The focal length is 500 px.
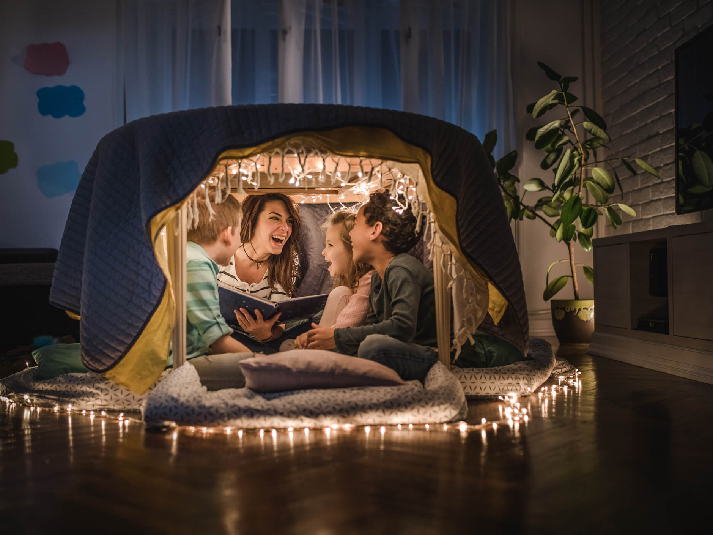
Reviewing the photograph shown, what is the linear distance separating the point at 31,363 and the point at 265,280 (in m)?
1.23

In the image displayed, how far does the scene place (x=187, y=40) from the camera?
3398 mm

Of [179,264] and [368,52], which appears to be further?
[368,52]

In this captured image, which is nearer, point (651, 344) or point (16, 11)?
point (651, 344)

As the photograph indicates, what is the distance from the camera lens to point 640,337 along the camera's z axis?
2257 mm

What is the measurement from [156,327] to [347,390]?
56 cm

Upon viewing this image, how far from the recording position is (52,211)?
3.54 meters

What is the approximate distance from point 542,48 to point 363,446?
11.0 ft

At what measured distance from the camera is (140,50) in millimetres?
3366

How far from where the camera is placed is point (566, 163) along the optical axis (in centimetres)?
269

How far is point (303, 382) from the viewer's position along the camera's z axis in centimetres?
135

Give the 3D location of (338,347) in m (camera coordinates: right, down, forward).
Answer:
(-0.06, 0.27, 1.66)

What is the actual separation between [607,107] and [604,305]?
1636mm

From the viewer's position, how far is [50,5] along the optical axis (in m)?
3.58

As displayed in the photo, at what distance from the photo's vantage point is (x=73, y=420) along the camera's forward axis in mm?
1355

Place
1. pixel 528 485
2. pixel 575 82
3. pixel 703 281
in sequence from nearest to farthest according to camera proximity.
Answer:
pixel 528 485 → pixel 703 281 → pixel 575 82

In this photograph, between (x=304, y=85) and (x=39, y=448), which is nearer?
(x=39, y=448)

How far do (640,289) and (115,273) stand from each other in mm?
2218

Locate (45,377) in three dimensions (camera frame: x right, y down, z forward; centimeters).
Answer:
(-101, 36, 164)

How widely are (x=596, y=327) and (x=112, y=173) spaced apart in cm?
238

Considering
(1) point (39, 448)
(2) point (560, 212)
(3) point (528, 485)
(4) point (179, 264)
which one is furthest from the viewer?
(2) point (560, 212)

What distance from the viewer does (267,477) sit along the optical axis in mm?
911

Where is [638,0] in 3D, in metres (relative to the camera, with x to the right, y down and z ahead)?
(1.75, -1.66, 3.09)
